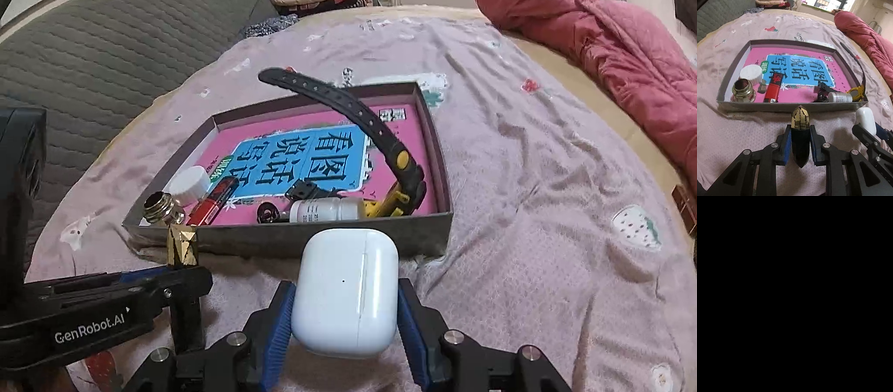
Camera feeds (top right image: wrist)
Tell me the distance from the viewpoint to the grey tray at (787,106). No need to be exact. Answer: 14 cm.
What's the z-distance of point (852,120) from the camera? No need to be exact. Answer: 18 cm.
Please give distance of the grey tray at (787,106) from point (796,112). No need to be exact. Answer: 3 cm.
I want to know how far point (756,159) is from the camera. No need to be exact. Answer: 6 cm.
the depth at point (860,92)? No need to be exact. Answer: 16 cm.
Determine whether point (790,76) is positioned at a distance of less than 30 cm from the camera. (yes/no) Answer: Yes.
